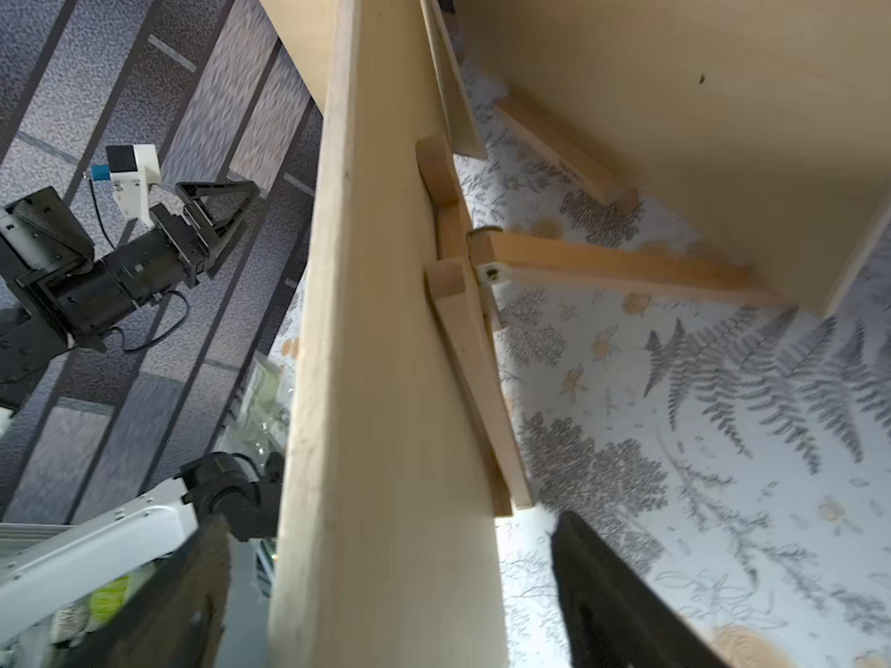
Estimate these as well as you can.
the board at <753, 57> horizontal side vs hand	right
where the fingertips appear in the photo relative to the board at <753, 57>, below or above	below
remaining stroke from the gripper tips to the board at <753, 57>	15.9 cm
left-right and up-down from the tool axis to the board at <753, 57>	right by 16.7 cm, then up by 9.3 cm
